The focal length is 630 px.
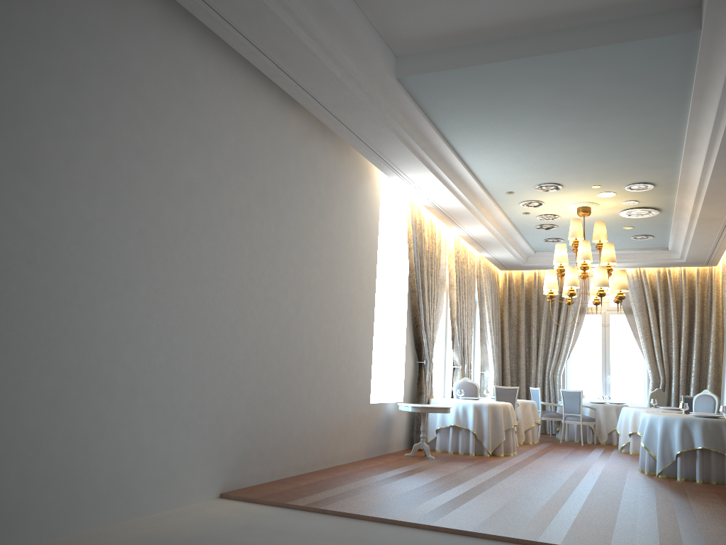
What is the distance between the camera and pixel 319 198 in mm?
7748

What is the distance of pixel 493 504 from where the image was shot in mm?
6034

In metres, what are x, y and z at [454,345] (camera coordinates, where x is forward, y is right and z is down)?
(12.73, 1.86, 1.49)

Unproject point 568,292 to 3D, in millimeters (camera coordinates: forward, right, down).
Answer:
(10363, 3383, 333)

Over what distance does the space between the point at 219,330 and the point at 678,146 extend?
633 centimetres

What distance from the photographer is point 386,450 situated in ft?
31.4

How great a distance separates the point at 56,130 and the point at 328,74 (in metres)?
2.78

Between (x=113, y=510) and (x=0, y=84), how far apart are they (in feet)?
10.0

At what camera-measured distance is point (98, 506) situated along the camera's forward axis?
4.55 m

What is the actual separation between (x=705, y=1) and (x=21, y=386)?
5979 mm

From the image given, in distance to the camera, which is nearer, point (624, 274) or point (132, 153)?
point (132, 153)

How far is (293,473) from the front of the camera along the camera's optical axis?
7.06m

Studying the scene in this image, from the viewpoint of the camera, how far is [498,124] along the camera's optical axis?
25.7 feet

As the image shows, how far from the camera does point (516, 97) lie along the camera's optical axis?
7.07 meters

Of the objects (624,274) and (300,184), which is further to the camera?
(624,274)

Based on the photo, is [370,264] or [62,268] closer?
[62,268]

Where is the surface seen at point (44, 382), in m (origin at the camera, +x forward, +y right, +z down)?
(4.16, -2.11, 0.73)

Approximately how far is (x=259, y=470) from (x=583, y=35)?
5344 mm

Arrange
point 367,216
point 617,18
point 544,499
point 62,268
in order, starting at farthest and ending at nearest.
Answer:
point 367,216, point 544,499, point 617,18, point 62,268

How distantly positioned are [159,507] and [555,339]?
12.3 metres

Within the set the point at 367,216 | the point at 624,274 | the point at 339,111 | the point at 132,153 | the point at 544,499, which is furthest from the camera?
the point at 624,274

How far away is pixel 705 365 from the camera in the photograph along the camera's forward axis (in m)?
14.4

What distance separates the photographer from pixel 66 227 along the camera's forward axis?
4340 mm
